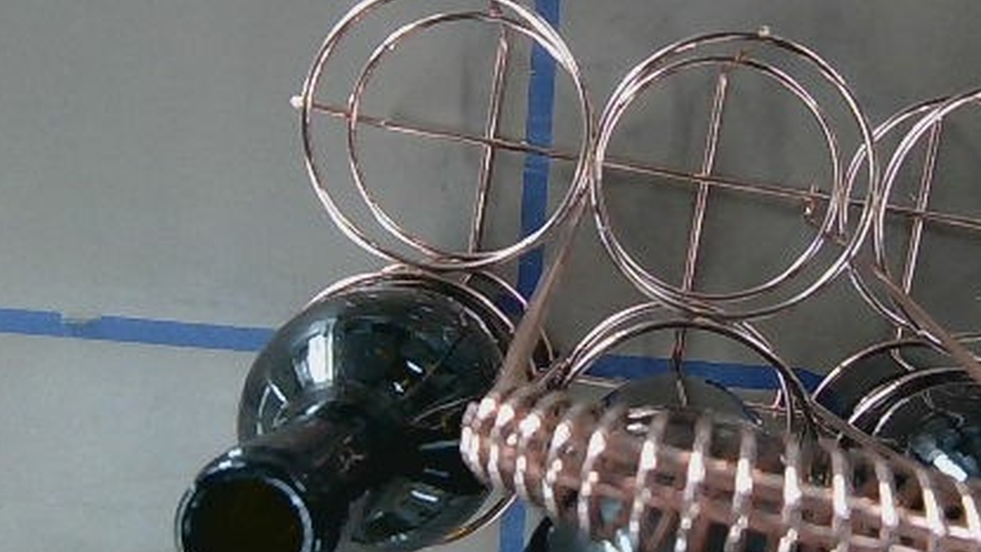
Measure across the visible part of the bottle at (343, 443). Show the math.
Real span ≈ 6.7 cm
Endpoints: (244, 391), (472, 511)
Span in pixels = sqrt((472 - 244)^2 + (511 - 391)^2) = 258 px
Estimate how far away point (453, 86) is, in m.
0.43
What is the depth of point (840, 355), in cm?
44.3
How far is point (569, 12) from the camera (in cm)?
42.9
